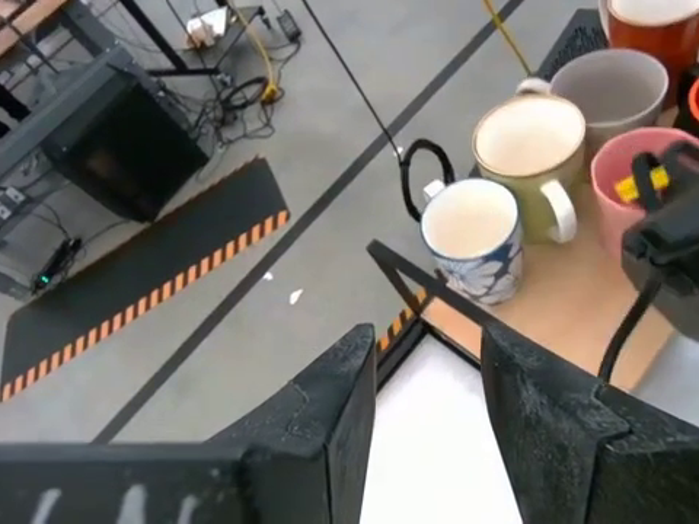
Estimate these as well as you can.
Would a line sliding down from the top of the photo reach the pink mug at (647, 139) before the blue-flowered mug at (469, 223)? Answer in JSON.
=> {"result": "yes"}
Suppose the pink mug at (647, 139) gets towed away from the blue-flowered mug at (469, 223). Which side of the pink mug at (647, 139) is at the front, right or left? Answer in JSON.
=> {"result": "right"}
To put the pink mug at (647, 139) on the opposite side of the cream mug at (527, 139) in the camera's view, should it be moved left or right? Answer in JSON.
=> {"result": "left"}
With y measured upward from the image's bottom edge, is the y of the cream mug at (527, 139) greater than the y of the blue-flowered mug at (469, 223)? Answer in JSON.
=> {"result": "yes"}
